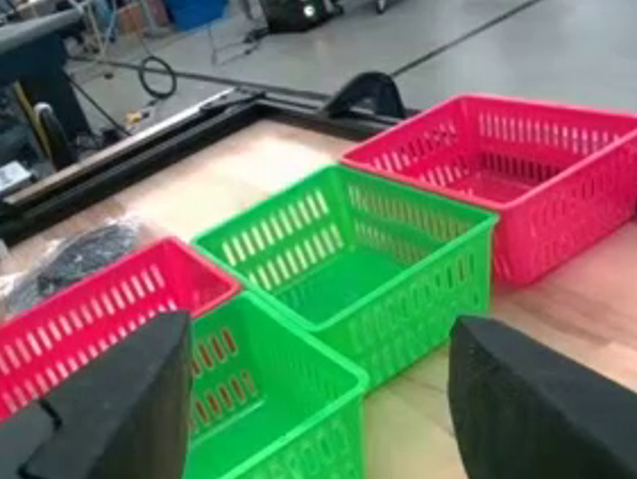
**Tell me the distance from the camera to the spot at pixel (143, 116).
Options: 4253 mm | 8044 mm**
4253 mm

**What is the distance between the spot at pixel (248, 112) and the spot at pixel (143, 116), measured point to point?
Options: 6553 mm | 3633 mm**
3633 mm

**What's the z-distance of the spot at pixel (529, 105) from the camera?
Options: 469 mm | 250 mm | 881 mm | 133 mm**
469 mm

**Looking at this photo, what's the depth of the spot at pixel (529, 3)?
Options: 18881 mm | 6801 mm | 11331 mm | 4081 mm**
4081 mm

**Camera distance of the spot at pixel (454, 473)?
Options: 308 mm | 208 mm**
308 mm

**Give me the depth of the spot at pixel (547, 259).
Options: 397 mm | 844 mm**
397 mm

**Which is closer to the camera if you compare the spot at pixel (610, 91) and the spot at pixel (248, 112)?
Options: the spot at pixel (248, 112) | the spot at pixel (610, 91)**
the spot at pixel (248, 112)

